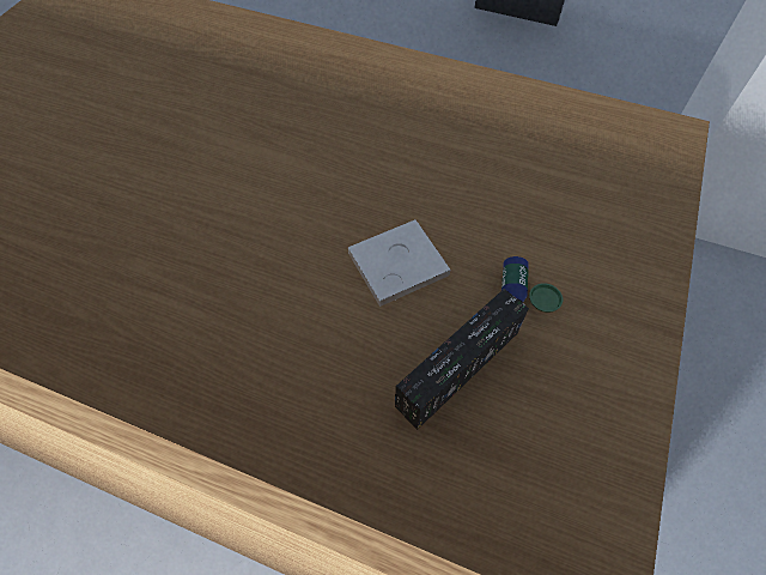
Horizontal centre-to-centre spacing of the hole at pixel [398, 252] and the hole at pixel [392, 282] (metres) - 0.068 m
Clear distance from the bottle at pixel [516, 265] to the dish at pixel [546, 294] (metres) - 0.010 m
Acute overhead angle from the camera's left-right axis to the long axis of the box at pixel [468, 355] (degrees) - 43 degrees
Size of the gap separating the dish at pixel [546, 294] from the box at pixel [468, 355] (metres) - 0.060 m
